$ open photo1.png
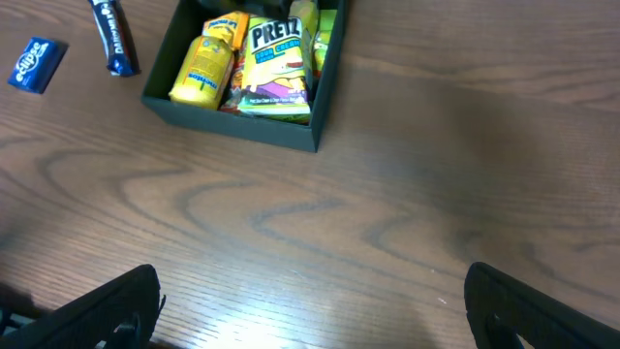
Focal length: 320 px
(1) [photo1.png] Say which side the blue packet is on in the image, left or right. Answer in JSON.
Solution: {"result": "left"}
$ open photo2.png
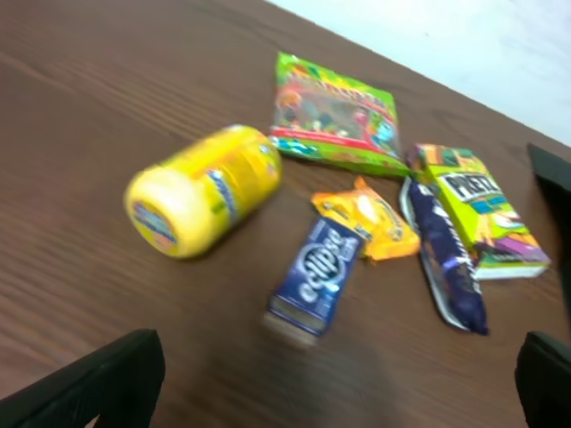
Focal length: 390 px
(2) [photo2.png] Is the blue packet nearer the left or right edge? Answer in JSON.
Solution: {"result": "right"}
